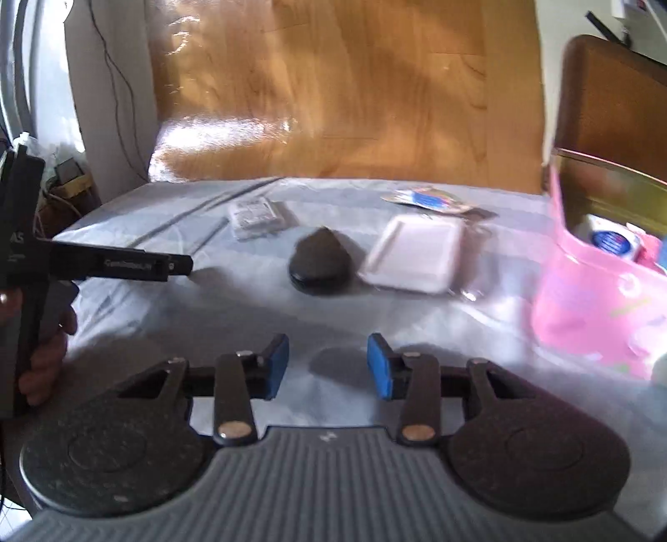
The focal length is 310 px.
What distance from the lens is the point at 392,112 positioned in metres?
0.435

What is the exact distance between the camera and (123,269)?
0.173 metres

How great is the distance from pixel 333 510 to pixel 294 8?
0.569 meters

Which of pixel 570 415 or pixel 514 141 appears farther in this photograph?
pixel 514 141

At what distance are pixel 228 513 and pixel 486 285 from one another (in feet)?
0.719

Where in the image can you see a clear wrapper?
(413, 254)

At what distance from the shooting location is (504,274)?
0.703 feet

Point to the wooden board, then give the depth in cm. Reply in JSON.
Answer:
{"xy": [342, 92], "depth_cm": 44.4}

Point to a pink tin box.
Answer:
(592,300)

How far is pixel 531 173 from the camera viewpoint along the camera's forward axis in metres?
0.394

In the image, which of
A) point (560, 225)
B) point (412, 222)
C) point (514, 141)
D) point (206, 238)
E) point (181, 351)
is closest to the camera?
point (560, 225)

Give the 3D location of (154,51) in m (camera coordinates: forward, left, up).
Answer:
(0.495, 0.389, 0.489)

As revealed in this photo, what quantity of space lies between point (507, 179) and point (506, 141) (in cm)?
6.2

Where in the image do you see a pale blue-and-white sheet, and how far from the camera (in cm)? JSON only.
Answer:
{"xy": [175, 317], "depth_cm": 21.4}

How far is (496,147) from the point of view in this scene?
0.400 metres

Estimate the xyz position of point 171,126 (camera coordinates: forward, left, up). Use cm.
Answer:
(58.4, 34.8, 31.8)

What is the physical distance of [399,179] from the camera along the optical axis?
1.500ft

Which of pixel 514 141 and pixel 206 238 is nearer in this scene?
pixel 206 238

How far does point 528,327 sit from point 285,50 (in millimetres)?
522

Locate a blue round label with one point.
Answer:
(611, 240)

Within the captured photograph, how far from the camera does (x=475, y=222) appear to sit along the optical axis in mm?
290

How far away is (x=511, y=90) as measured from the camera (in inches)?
13.47
